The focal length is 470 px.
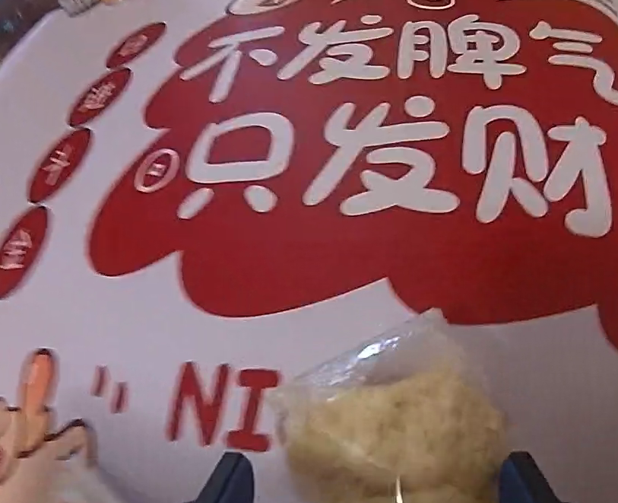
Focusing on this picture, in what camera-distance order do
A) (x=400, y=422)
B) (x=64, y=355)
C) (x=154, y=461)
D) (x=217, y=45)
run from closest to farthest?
(x=400, y=422), (x=154, y=461), (x=64, y=355), (x=217, y=45)

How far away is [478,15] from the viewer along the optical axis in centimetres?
26.3

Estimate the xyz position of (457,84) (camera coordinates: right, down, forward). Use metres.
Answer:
(0.074, -0.091, 0.227)

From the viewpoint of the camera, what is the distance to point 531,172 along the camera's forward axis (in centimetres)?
18.7

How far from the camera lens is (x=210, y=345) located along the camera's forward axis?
0.180 metres

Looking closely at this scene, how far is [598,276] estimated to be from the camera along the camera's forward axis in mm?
154

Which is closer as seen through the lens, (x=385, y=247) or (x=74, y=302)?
(x=385, y=247)

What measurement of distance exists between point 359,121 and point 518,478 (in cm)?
18.2

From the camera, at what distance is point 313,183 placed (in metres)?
0.210

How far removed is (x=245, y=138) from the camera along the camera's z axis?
0.240m

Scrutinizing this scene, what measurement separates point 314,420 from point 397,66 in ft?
0.653

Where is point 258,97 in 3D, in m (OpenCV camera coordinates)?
(-0.030, -0.089, 0.257)

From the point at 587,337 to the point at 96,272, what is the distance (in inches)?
8.73

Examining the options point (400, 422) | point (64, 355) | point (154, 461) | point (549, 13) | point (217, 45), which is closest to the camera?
point (400, 422)

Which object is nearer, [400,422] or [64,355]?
[400,422]

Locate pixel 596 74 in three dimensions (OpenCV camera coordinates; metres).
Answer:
(0.156, -0.110, 0.215)

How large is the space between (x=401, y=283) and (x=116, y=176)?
0.585 ft

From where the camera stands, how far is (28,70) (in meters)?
0.419

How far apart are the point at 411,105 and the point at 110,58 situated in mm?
273

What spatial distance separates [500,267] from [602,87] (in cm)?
13.8

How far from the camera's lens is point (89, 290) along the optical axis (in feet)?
0.702

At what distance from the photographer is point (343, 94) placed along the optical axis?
0.241 meters

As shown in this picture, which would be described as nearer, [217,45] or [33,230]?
[33,230]
